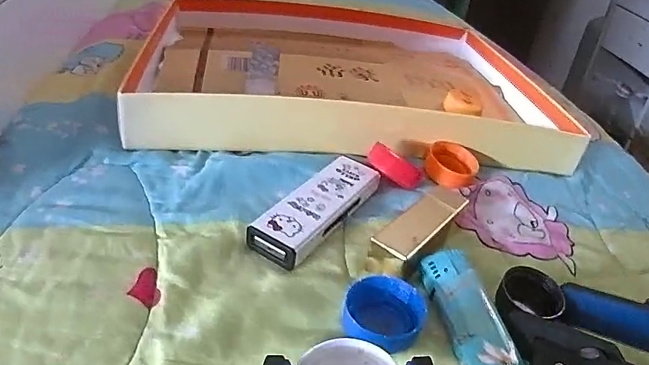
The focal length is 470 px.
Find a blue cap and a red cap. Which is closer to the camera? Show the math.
Blue cap: pixel (384, 314), depth ≈ 17.8 cm
Red cap: pixel (395, 164), depth ≈ 23.1 cm
Comparison: 17.8 < 23.1
Answer: blue cap
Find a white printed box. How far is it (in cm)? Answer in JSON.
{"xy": [312, 212], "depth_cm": 20.3}
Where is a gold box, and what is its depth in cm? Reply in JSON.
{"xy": [421, 231], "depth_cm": 19.9}
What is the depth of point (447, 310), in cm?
17.8
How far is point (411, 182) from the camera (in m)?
0.237
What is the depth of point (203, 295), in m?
0.168
